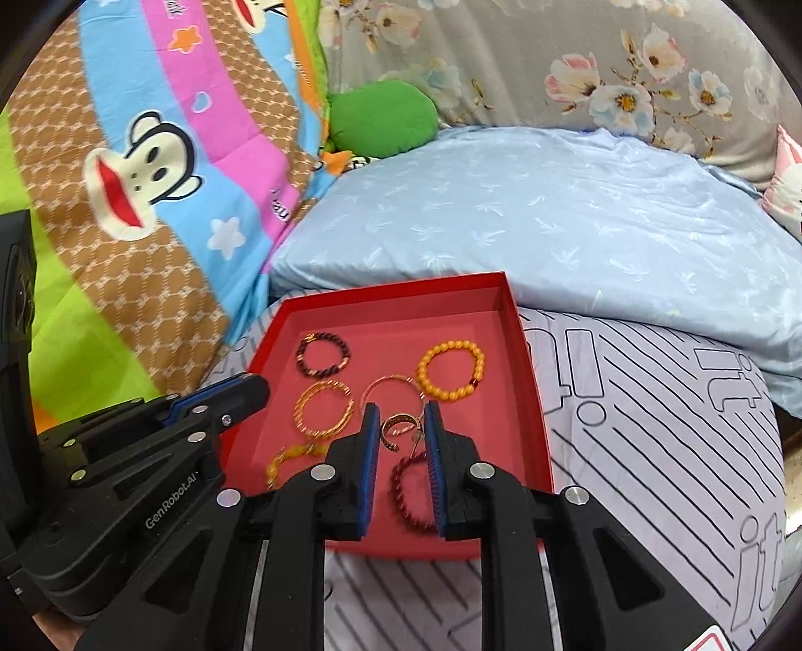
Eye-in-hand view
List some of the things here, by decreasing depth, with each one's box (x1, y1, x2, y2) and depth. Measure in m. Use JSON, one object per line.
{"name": "green pillow", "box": [330, 80, 439, 158], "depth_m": 0.738}
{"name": "light blue blanket", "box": [272, 128, 802, 416], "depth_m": 0.345}
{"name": "red box", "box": [222, 272, 553, 559], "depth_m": 0.329}
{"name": "yellow beaded bracelet", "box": [417, 340, 485, 401], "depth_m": 0.263}
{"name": "gold bracelet", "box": [266, 443, 328, 489], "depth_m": 0.240}
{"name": "dark red beaded bracelet", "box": [391, 451, 438, 534], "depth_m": 0.180}

